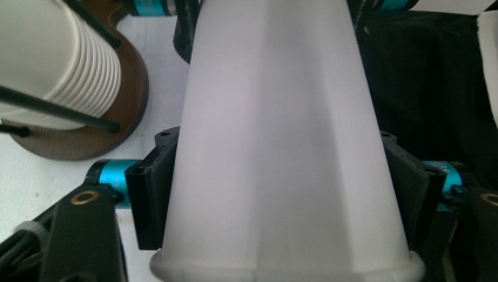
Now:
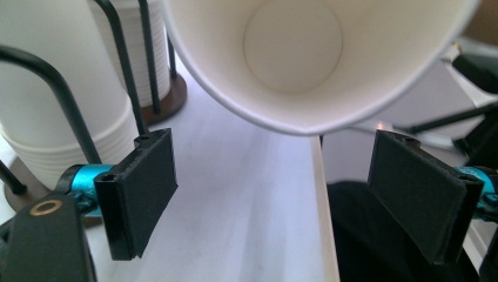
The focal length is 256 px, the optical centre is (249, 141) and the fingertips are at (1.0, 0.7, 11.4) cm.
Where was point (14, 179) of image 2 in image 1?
[12, 128]
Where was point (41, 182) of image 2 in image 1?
[38, 124]
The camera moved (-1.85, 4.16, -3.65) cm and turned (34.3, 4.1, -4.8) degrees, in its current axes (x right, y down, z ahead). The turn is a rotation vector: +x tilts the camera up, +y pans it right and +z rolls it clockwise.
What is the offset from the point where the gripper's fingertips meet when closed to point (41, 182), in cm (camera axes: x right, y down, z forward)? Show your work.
Same point in image 1: (38, 124)
Lens distortion: small
Corrected for the turn = (38, 124) rotated by (-34.3, -4.1, 4.8) degrees = (-32, 272)
Parallax in y = 272 - 182 = 90 px
Pixels from centre = 272 - 141 = 131 px
Depth = (focal length * move down - pixels from centre * move ahead) / parallax = (256 * 4.16 - 131 * (-3.65)) / 90 = (1064.96 - (-478.15)) / 90 = 1543.11 / 90 = 17.1 cm
Right of the camera = (x - centre x) * depth / focal length = (41 - 249) * 17.1 / 256 = -13.9 cm
Down from the camera = (y - centre y) * depth / focal length = (182 - 141) * 17.1 / 256 = 2.7 cm
Offset = (right, down, depth) - fingertips = (-13.9, 2.7, 17.1) - (1.0, 0.7, 11.4) = (-14.9, 2.0, 5.7) cm
Between the fingers? no
